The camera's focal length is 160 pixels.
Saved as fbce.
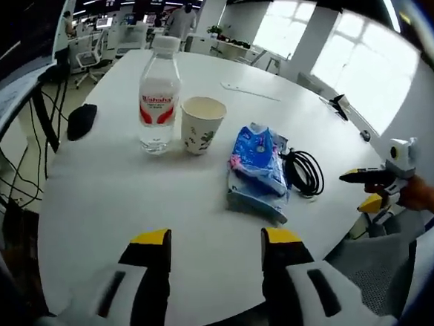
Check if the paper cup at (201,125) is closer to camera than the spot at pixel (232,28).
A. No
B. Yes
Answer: B
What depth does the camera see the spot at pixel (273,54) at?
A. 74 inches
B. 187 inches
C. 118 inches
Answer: C
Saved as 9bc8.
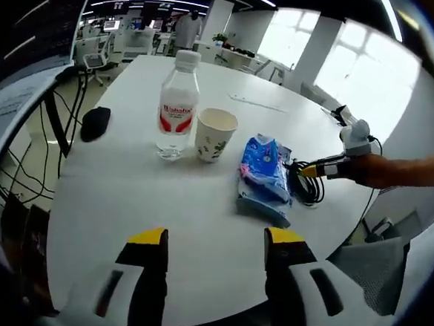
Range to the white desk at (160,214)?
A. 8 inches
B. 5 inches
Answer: A
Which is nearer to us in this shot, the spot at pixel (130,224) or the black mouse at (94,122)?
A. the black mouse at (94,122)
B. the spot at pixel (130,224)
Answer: B
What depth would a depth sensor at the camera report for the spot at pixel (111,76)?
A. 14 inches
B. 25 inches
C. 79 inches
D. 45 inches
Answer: C
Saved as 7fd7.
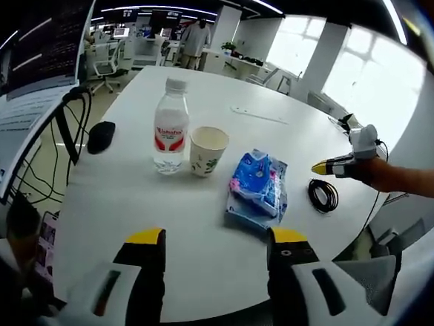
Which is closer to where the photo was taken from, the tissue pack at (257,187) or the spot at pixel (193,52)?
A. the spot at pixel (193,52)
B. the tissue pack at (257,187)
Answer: B
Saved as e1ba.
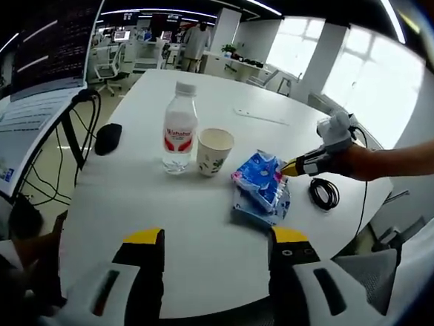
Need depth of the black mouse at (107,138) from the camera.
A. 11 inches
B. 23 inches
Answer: A
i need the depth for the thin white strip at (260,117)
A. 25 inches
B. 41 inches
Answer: A
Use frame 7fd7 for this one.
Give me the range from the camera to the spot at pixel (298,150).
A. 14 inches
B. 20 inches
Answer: B
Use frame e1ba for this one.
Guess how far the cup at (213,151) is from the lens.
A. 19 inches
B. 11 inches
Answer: B
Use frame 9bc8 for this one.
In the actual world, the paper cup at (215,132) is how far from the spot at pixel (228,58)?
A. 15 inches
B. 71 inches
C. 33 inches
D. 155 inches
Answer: D
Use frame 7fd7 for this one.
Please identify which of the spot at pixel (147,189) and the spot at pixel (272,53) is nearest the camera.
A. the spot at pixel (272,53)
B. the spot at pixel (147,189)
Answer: B
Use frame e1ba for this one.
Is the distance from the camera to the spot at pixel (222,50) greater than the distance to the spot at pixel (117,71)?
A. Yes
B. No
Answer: A
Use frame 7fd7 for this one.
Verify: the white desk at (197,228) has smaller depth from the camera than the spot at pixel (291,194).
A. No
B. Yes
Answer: B
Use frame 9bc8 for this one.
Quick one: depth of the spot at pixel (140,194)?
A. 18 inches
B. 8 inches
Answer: B
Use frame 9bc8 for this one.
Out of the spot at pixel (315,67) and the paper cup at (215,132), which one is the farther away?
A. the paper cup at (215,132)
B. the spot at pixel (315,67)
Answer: B
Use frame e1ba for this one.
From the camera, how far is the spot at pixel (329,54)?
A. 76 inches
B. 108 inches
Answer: A
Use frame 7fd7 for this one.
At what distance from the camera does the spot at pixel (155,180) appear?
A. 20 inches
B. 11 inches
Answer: B
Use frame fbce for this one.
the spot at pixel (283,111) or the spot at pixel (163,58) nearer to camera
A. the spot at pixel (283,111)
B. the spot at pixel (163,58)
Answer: B
